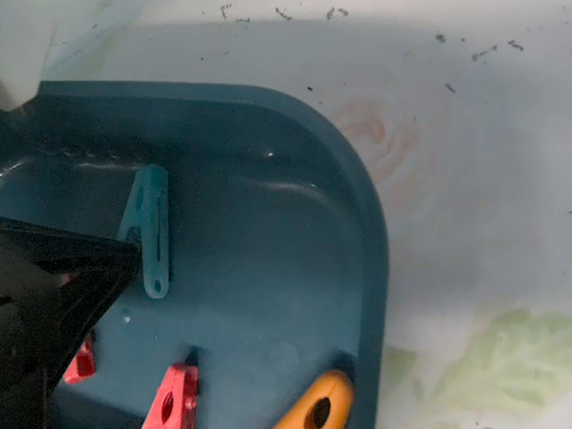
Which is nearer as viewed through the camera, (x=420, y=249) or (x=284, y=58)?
(x=420, y=249)

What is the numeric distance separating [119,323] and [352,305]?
0.11 meters

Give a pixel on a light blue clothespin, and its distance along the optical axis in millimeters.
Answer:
(150,232), 216 millimeters

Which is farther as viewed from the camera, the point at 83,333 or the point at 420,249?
the point at 420,249

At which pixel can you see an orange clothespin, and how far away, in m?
(308, 425), 0.183 m

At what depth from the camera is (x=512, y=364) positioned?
0.18 metres

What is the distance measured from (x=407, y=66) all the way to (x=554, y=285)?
9.2 cm

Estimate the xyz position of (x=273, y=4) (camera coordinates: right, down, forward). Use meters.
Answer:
(-0.007, -0.093, 0.225)

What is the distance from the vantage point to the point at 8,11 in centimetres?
11.9

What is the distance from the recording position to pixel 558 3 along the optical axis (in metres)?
0.19

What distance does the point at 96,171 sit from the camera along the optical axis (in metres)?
0.24

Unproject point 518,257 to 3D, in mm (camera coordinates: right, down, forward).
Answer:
(80, 13, 183)

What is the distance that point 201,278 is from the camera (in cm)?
21.4

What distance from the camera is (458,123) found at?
19.5 cm

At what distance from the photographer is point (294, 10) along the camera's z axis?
0.725ft

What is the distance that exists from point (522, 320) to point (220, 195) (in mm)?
123

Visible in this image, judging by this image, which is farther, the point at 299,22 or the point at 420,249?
the point at 299,22

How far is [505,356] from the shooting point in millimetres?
181

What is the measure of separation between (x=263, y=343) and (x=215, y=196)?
0.206 feet
